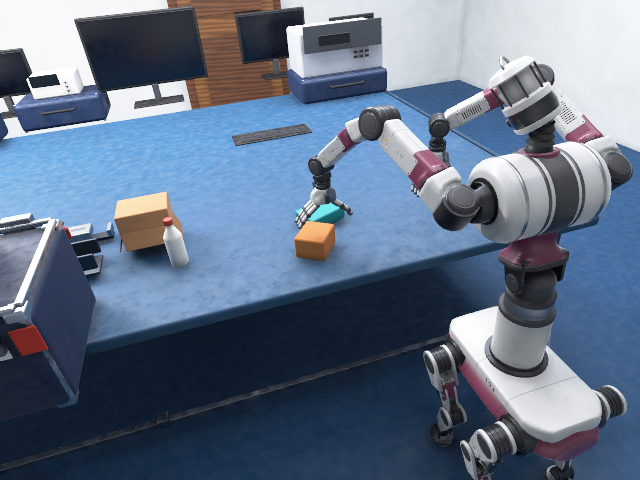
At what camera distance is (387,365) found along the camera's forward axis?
2.201 m

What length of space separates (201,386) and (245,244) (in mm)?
814

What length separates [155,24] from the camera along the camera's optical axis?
3.340 m

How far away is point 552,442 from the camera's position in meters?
1.281

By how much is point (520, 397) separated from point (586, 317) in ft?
4.247

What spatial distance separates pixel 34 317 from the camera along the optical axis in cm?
108.7

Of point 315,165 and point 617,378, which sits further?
point 617,378

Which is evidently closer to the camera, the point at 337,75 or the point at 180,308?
the point at 180,308

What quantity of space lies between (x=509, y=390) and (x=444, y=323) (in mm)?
1031

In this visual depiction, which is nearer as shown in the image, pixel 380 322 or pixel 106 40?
pixel 380 322

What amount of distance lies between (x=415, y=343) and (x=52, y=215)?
1.919 metres

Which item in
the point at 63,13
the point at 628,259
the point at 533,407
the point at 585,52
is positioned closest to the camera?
the point at 533,407

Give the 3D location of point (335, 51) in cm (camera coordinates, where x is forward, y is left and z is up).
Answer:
(330.2, -11.4, 139.0)

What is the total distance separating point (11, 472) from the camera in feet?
6.150

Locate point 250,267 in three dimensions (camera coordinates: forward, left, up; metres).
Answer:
(1.708, 0.265, -0.105)

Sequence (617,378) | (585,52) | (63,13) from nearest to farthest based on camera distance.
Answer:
(617,378) → (585,52) → (63,13)

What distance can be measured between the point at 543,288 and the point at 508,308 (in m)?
0.131

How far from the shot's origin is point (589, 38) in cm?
423.5

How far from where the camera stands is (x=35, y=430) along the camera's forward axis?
2.037 meters

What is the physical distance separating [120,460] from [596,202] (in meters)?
1.998

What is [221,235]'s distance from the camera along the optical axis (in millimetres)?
1919

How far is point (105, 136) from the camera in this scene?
123.61 inches

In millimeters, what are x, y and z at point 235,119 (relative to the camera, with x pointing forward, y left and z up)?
(3246, 613, 874)
